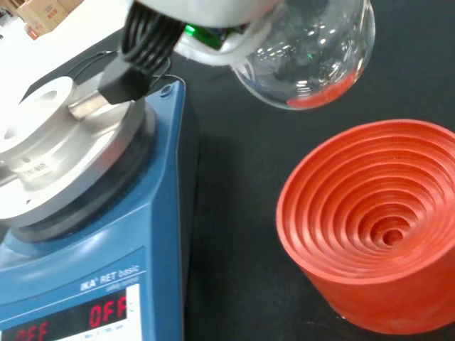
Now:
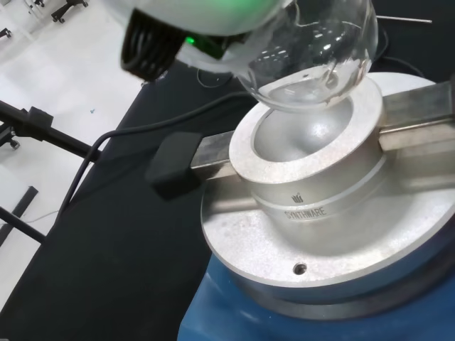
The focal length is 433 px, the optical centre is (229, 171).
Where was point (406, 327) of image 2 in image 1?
[103, 222]
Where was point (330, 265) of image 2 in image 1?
[45, 193]
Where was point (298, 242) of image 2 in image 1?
[33, 188]
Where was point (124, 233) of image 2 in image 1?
out of view
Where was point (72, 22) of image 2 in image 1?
out of view
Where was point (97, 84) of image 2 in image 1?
out of view
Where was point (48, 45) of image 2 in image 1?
out of view
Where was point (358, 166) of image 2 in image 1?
[58, 130]
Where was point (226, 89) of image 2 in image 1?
hidden
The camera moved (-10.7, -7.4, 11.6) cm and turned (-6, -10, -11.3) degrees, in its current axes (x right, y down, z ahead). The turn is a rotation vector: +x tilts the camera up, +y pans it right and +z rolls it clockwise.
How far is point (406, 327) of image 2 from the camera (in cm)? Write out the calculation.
Match in image 1: (103, 222)
Lens distortion: small
Without the rotation = (103, 222) rotated by (6, 10, 11.3) degrees = (179, 158)
Parallax in x = 179 − 406 = -227 px
Pixels from centre = 179 − 229 = -50 px
Depth = (focal length × move right − pixels from centre × move ahead) / parallax = (433 × (-10.7) − (-50) × 11.6) / (-227) = (-4633.1 − (-580)) / (-227) = -4053.1 / (-227) = 17.9 cm
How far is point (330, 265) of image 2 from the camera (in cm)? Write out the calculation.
Match in image 1: (45, 193)
Lens distortion: small
Without the rotation = (45, 193) rotated by (6, 10, 11.3) degrees = (132, 120)
Parallax in x = 132 − 330 = -198 px
Pixels from centre = 132 − 229 = -97 px
Depth = (focal length × move right − pixels from centre × move ahead) / parallax = (433 × (-10.7) − (-97) × 11.6) / (-198) = (-4633.1 − (-1125.2)) / (-198) = -3507.9 / (-198) = 17.7 cm
